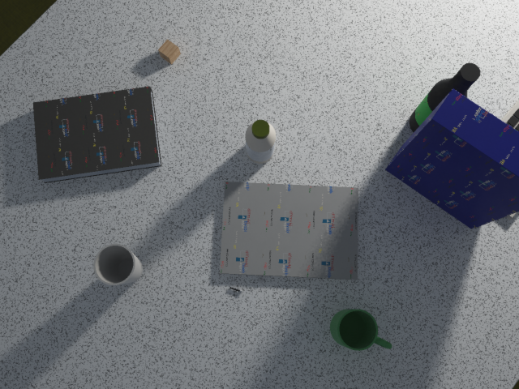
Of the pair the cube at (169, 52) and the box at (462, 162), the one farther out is the cube.
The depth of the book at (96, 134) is 1.022m.
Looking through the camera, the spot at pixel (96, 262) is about 0.895m away.
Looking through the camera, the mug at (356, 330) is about 0.977m away.
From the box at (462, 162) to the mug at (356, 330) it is 0.353m.
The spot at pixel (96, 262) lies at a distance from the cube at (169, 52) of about 0.426m.
